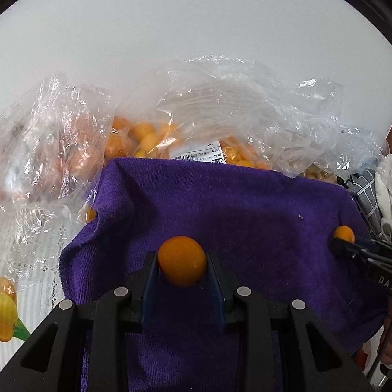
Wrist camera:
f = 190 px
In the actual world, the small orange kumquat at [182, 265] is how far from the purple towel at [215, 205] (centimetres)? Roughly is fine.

about 9cm

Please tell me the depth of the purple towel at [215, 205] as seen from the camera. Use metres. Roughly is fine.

about 0.19m

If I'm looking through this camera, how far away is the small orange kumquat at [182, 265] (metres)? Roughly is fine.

about 0.10m

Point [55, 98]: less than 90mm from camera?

no

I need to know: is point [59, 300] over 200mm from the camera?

no

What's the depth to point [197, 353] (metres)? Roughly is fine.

about 0.09m

